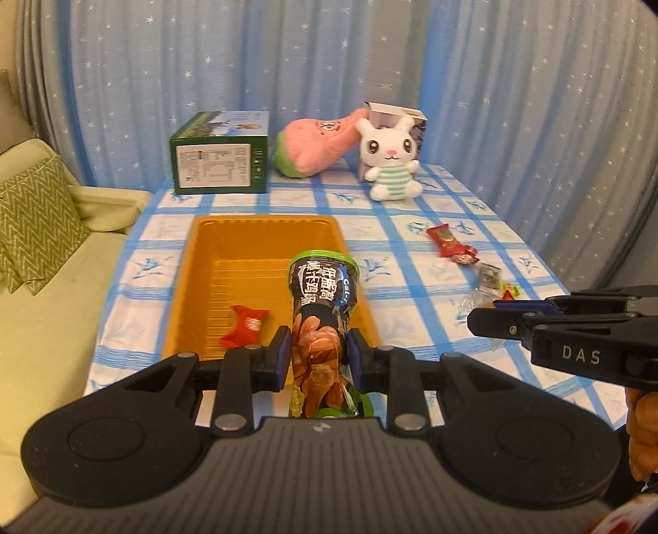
Prompt: distance from the spot at (x=532, y=209) to the spot at (x=432, y=290) in cm? Round it. Number only.
Response: 85

Prompt: distance from the spot at (x=361, y=92) to the spot at (x=167, y=390) in cm? Round it. Number only.
Response: 89

Prompt: distance from the spot at (x=237, y=40) to the spot at (x=267, y=97) in cm? Round it. Number only.
Response: 22

Prompt: What distance is the spot at (x=237, y=40) from the camera at in cm? Round it. Number only.
Response: 72

Prompt: How much further away from here is the spot at (x=267, y=97) than the spot at (x=167, y=390) in cm? Round it. Number only.
Response: 79

Prompt: Find the depth of the spot at (x=432, y=290). (Unit: cm) Round it. Number only.
Response: 46

Prompt: I want to know how far the spot at (x=532, y=209) is from the camera. (Unit: cm) Round it. Number only.
Response: 97

